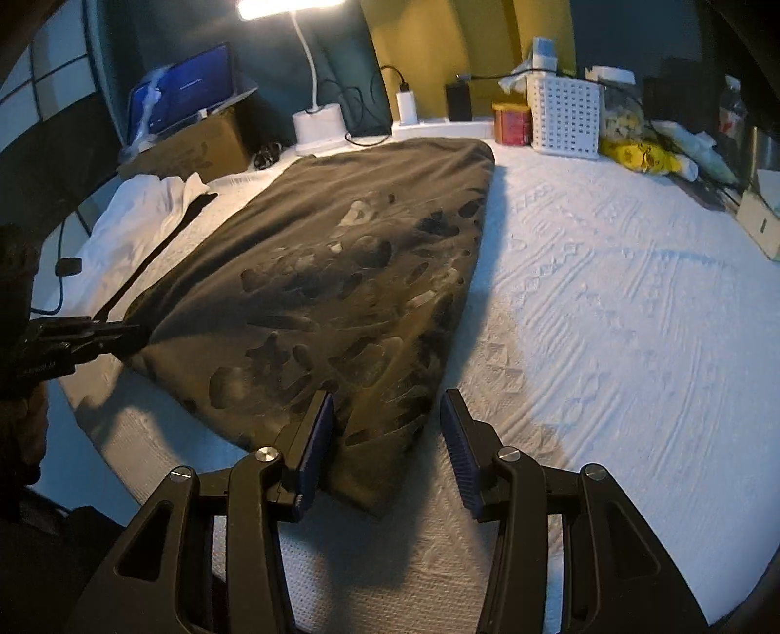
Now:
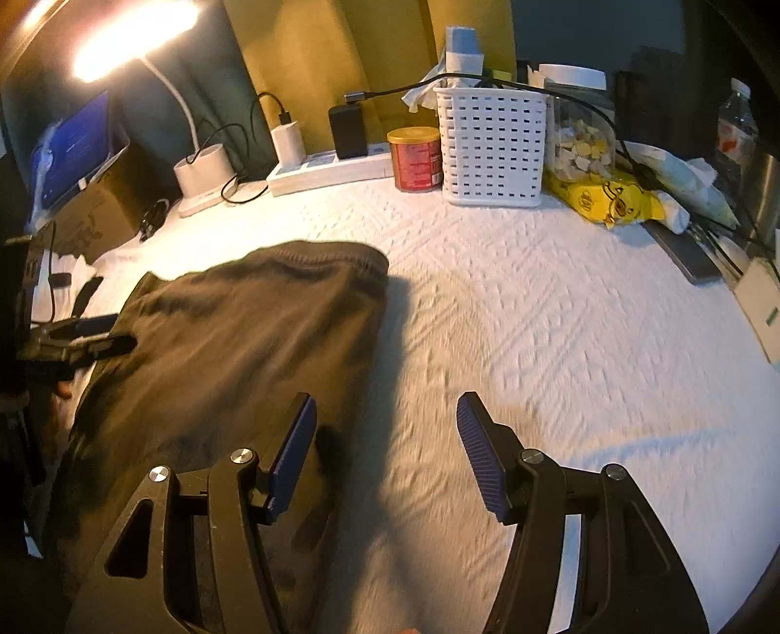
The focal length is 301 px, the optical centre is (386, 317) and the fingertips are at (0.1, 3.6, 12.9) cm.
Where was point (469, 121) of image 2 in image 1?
[553, 97]
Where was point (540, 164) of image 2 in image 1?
[597, 130]
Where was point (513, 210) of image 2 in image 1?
[581, 160]
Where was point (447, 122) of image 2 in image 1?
[540, 97]
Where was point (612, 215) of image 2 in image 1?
[645, 163]
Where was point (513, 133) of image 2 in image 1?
[580, 108]
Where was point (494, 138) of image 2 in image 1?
[568, 110]
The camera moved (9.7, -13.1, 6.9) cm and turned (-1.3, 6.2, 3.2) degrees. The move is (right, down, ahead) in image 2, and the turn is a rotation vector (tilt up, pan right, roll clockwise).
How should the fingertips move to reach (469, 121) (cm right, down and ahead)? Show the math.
Match in image 1: (553, 97)
Lens distortion: too large to triangulate
Depth by eye ≈ 19.9 cm
Right of the camera ≈ 6.7 cm
Down from the camera ≈ -15.9 cm
Offset = (right, down, depth) − fingertips = (6.7, -15.9, 19.9) − (0.1, 3.6, 12.9) = (6.6, -19.5, 7.0) cm
Between the fingers? no
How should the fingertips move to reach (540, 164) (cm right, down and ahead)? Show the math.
Match in image 1: (597, 130)
Lens distortion: too large to triangulate
Depth by eye ≈ 21.4 cm
Right of the camera ≈ 13.5 cm
Down from the camera ≈ -13.4 cm
Offset = (right, down, depth) − fingertips = (13.5, -13.4, 21.4) − (0.1, 3.6, 12.9) = (13.4, -17.0, 8.5) cm
Between the fingers? no
